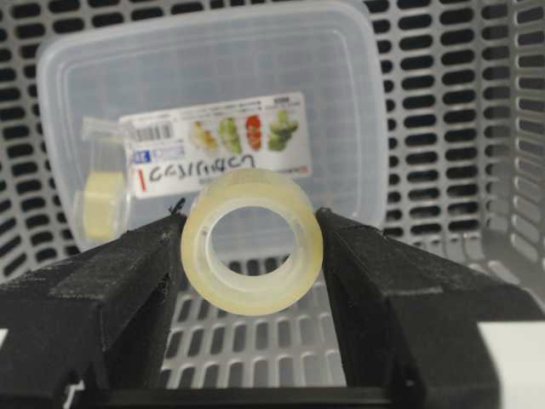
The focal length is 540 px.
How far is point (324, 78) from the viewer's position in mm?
324

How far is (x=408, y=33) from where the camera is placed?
0.39m

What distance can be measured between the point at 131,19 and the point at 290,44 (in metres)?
0.11

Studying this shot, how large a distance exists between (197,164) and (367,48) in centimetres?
12.3

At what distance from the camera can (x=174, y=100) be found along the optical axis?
33.0 cm

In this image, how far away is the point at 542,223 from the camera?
36.2 centimetres

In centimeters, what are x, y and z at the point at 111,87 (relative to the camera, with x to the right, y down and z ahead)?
(-9.1, -6.9, 32.8)

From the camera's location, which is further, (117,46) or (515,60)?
(515,60)

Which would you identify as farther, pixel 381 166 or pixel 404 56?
pixel 404 56

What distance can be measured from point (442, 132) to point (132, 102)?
22.7 centimetres

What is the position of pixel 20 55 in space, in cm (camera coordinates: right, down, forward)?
(-17.2, -10.4, 38.5)

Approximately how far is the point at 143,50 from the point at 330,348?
21.9 centimetres

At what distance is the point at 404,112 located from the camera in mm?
404

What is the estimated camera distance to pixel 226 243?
0.35 metres

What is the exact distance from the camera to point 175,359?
1.175 ft

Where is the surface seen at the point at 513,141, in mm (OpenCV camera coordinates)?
(181, -43, 389)

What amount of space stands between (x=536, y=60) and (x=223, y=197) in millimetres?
290

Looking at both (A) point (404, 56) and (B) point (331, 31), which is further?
(A) point (404, 56)

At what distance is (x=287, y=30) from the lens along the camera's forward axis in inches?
12.51

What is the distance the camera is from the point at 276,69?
0.32 m

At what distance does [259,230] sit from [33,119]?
185 millimetres
